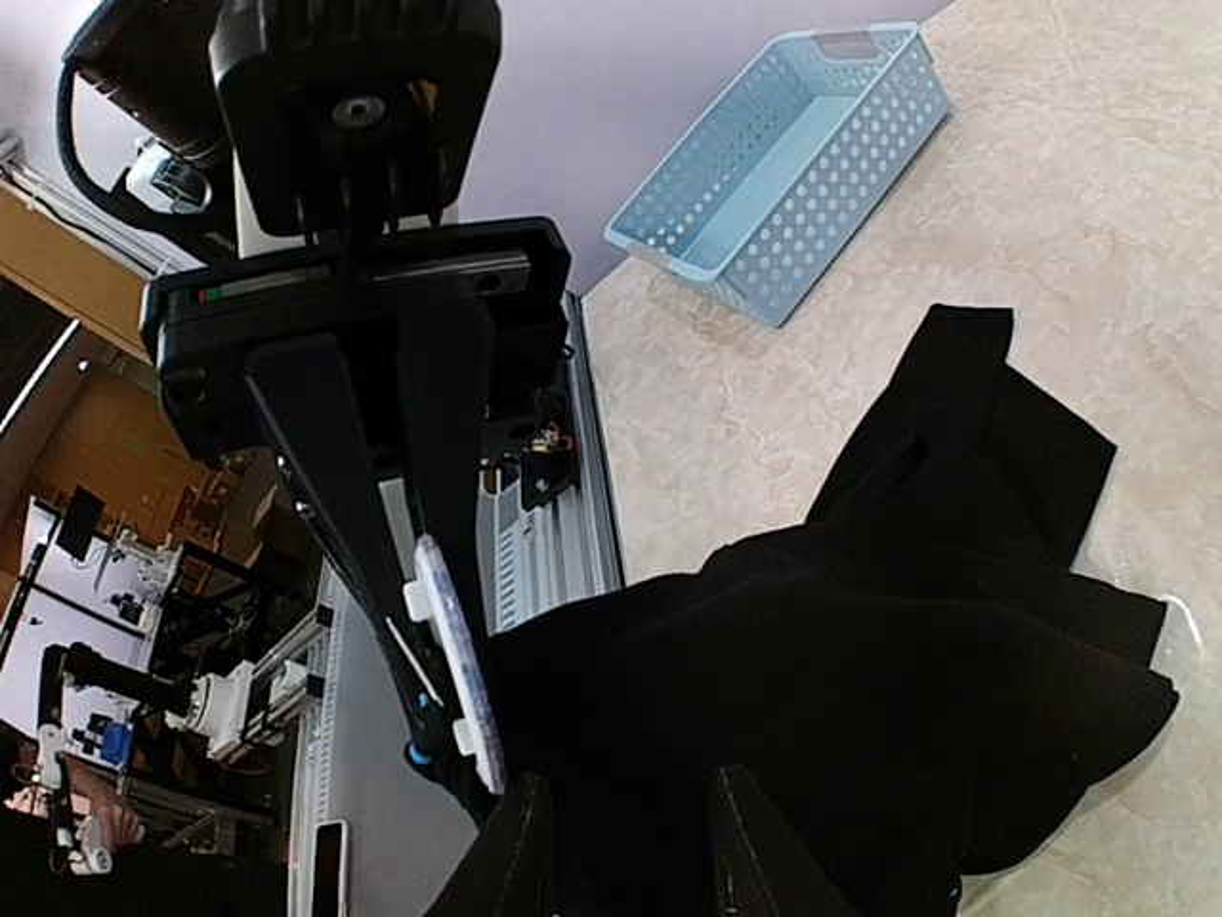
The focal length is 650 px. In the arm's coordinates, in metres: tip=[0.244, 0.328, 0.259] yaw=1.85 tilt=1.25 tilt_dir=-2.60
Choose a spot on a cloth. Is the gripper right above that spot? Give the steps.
Cloth: pixel (990, 667)
Going straight down, the gripper lands at: (954, 842)
Error right in the image: about 0.046 m
Error up in the image: about 0.047 m
Image right, in the arm's axes = (cos(yaw), sin(yaw)) = (cos(1.85), sin(1.85)) = (-0.276, 0.961)
Image up, in the arm's axes = (-sin(yaw), cos(yaw)) = (-0.961, -0.276)
Move = error right * image right + error up * image up = 0.046 * (-0.276, 0.961) + 0.047 * (-0.961, -0.276) = (-0.058, 0.031) m
New position = tip + move = (0.244, 0.328) + (-0.058, 0.031) = (0.186, 0.359) m
Length of the move = sqrt((-0.058)^2 + 0.031^2) = 0.066 m
Lined up (within 0.02 m)? 0.066 >= 0.02, so no
